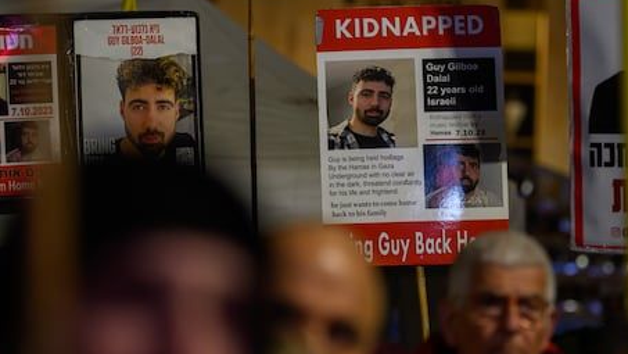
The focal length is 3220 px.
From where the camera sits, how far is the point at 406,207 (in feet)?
35.0

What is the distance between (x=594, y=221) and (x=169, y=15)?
1.57 m

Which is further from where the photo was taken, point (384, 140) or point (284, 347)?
point (384, 140)

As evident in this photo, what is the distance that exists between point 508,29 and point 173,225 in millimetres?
22366

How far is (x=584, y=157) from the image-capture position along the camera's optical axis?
34.3ft

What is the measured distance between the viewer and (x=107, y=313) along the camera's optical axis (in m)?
3.31

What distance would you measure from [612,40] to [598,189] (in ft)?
1.63

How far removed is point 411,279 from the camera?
13124mm

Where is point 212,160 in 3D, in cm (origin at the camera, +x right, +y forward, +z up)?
(-36, 1133, 6)

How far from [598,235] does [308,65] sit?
10.7 metres

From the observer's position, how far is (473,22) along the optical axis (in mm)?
10605

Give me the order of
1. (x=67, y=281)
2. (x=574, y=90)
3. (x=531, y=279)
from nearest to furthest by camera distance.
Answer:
(x=67, y=281), (x=531, y=279), (x=574, y=90)

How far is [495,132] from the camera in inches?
421

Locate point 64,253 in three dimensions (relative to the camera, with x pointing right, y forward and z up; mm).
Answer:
(-266, 3436, -81)

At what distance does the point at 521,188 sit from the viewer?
16.2 metres

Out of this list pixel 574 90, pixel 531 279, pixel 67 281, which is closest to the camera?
pixel 67 281

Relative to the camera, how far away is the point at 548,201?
21.3m

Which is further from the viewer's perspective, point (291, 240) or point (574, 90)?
point (574, 90)

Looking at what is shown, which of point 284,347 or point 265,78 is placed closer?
point 284,347

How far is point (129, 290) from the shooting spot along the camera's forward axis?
3.33 metres

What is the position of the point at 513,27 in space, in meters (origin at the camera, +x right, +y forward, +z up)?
(1.59, 25.61, 1.19)

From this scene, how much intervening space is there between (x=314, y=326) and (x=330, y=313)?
3.6 inches

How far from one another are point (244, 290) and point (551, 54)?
70.6 feet
